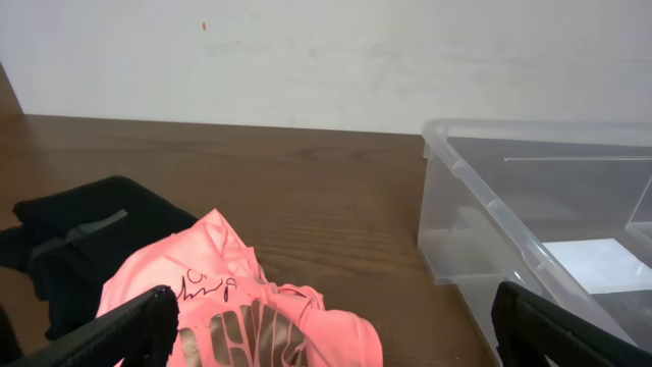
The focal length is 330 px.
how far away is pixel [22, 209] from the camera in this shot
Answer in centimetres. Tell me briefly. Pixel [22, 209] is at a depth of 30.1 cm.
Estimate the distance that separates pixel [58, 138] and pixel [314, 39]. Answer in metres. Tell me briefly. Between pixel [58, 138] and pixel [314, 39], the distance is 0.447 m.
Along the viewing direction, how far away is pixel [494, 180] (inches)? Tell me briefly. Relative to the camera, pixel [494, 180] sits at a depth of 13.8 in.
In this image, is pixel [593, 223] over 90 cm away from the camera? no
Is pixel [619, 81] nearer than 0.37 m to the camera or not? no
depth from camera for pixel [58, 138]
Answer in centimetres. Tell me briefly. The z-distance from the camera to pixel [58, 138] is 53.4 cm.
